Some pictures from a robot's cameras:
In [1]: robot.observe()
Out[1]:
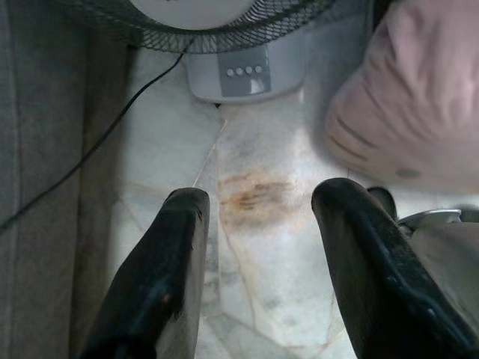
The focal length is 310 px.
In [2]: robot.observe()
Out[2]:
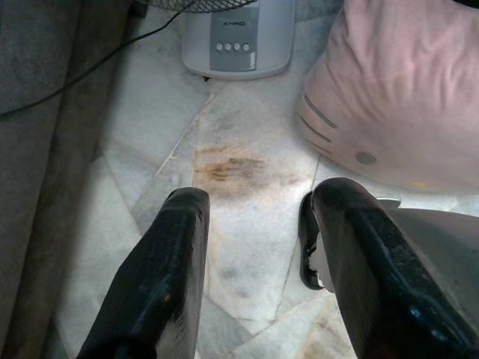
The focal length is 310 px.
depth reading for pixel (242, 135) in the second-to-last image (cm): 61.8
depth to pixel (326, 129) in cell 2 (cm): 48.6
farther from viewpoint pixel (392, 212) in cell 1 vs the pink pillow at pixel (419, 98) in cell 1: pixel (392, 212) in cell 1
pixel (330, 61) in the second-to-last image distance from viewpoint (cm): 59.0
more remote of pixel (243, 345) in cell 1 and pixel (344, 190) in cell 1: pixel (243, 345) in cell 1
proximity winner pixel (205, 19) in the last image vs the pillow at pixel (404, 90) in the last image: pillow at pixel (404, 90) in the last image
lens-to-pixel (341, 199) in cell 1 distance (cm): 8.3
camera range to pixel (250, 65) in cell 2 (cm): 60.8
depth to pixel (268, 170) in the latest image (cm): 62.9
